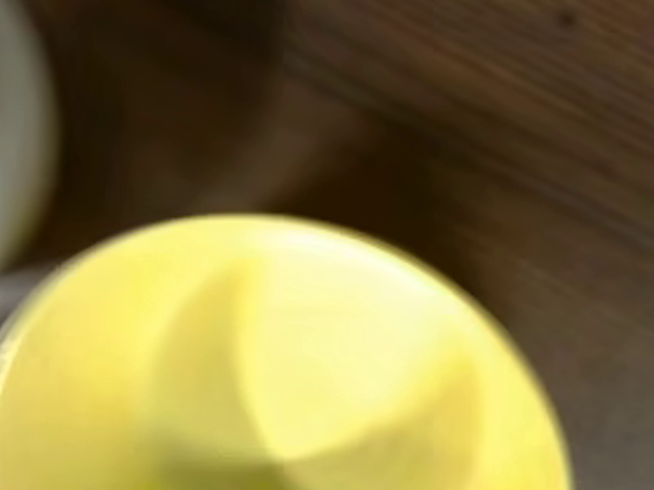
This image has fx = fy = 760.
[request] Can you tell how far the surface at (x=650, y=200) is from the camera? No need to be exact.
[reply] 16 cm
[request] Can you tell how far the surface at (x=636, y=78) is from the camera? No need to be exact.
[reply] 16 cm
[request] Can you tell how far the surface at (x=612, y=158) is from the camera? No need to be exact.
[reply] 16 cm
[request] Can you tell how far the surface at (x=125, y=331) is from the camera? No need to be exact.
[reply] 19 cm
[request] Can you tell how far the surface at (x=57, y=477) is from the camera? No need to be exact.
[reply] 18 cm
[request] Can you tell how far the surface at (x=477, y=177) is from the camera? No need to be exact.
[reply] 17 cm
